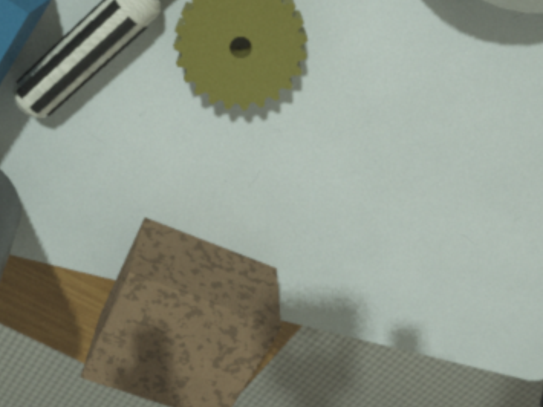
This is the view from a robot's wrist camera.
(1) Report the depth value at the gear at (234, 63). Report lengths in cm. Roughly is fine. Write numbers in words.
Solution: twenty-four centimetres
(2) How far back from the lens is the spot at pixel (262, 81) in cm? Roughly is fine. Write numbers in words.
Solution: twenty-five centimetres
(3) Estimate the camera's range to the screwdriver at (103, 34). Report lengths in cm. Roughly is fine. Write numbers in words.
Solution: twenty-three centimetres
(4) Report the depth value at the box at (184, 323). Report lengths in cm. Roughly is fine. Write numbers in words.
Solution: twenty-six centimetres
(5) Range to the spot at pixel (224, 204) in cm? Roughly is fine. Write numbers in words.
Solution: twenty-nine centimetres
